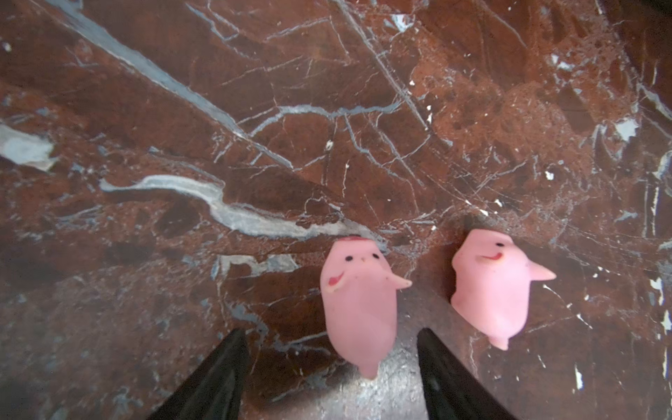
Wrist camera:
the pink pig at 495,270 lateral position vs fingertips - 71 millimetres to the right
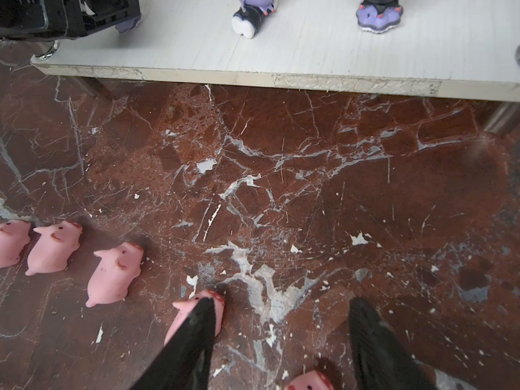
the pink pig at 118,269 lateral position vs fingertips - 131 millimetres to the left
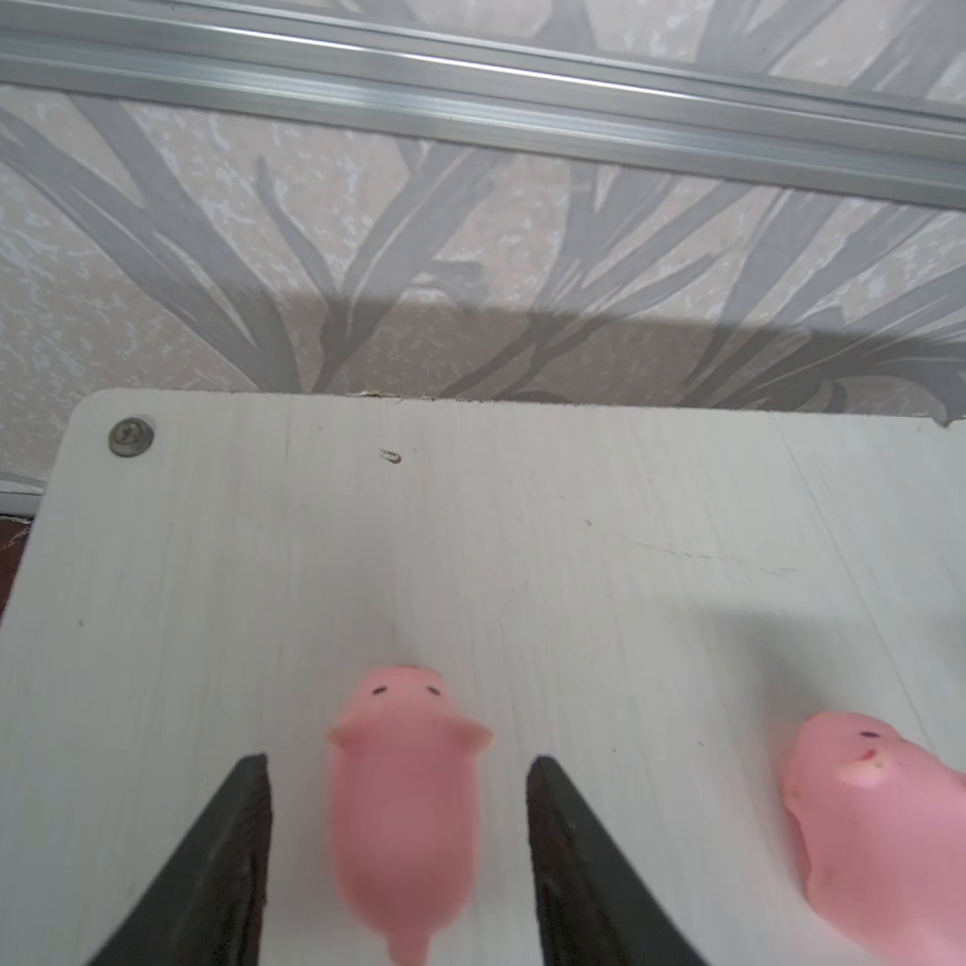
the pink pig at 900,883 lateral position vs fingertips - 97 millimetres to the right
